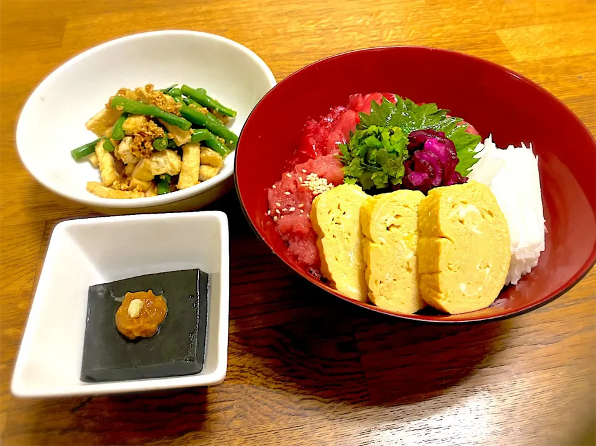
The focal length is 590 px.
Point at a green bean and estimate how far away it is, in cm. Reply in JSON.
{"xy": [149, 111], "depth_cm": 32.7}
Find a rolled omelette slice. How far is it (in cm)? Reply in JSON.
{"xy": [461, 247], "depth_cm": 25.7}
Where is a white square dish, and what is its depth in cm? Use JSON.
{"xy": [112, 263], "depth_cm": 29.0}
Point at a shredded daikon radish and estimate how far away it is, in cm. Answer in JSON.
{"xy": [515, 199], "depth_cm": 29.4}
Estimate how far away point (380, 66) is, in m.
0.329
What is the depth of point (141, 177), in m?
0.322
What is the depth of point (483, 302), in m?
0.260
